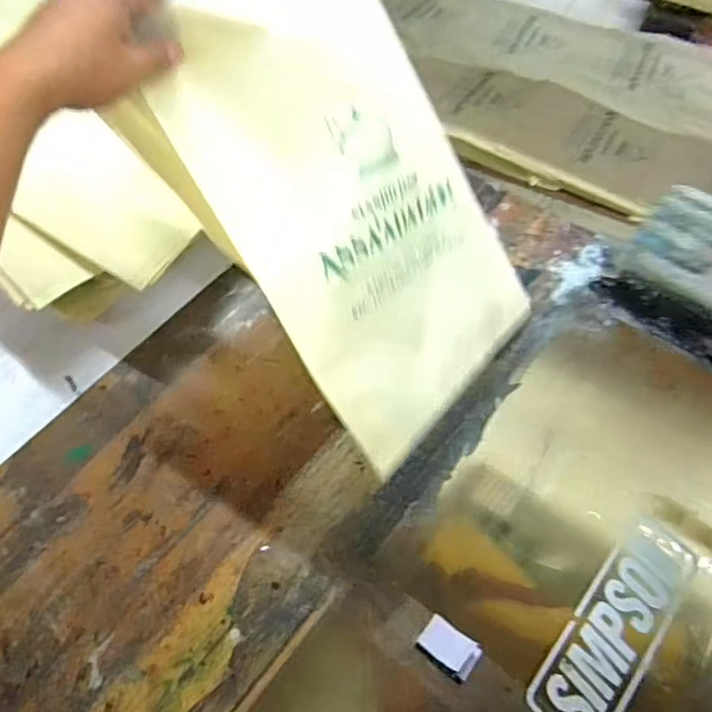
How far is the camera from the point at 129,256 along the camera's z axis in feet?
1.864

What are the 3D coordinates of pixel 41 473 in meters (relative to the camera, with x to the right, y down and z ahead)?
(-0.294, 0.110, 0.526)

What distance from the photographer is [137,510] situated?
51.9 cm

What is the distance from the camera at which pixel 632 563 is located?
53.1 centimetres

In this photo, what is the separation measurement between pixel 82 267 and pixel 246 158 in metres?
0.217

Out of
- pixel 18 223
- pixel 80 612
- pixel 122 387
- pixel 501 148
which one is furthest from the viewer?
pixel 501 148

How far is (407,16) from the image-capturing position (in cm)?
151.8

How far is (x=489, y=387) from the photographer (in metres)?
0.619

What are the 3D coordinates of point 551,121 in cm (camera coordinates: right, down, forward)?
(41.0, -50.5, 132.8)

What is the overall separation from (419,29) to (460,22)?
0.107 metres

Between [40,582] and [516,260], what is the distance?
58.3cm

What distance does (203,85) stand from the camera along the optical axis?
17.59 inches

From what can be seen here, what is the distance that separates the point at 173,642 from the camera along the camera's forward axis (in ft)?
1.538

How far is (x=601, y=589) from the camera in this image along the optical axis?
522 mm

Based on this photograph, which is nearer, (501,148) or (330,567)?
(330,567)

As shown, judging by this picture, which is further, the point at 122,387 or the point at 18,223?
the point at 122,387

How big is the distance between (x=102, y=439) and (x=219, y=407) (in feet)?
0.382

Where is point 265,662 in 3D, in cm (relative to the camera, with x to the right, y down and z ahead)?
(-7.3, 24.2, 46.9)

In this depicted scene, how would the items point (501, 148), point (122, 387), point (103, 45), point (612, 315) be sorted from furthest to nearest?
point (501, 148)
point (612, 315)
point (122, 387)
point (103, 45)

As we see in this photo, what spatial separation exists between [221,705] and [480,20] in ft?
5.173

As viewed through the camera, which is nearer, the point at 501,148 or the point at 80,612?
the point at 80,612

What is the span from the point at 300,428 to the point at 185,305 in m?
0.194

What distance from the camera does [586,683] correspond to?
1.587ft
